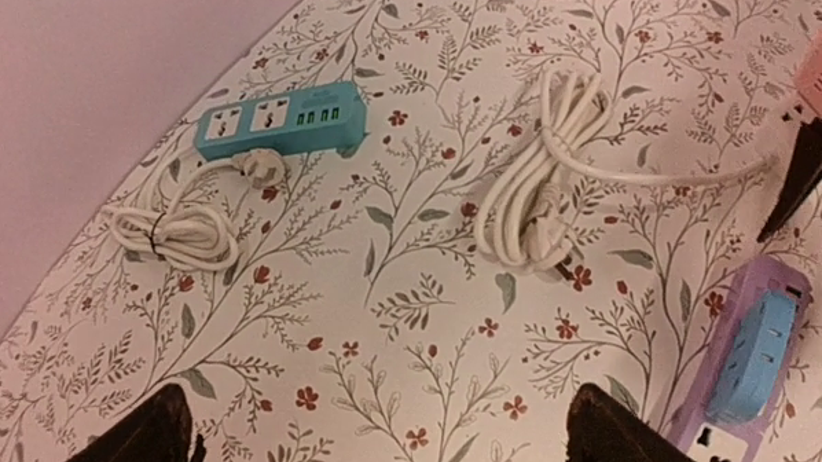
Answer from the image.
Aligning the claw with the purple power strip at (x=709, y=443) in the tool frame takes 0.176 m right and 0.117 m down.
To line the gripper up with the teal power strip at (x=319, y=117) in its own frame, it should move 0.050 m left and 0.030 m down.
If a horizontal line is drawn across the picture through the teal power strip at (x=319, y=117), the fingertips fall below it.
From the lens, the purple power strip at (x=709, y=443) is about 0.178 m away.
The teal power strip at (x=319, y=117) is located 0.312 m from the end effector's fingertips.
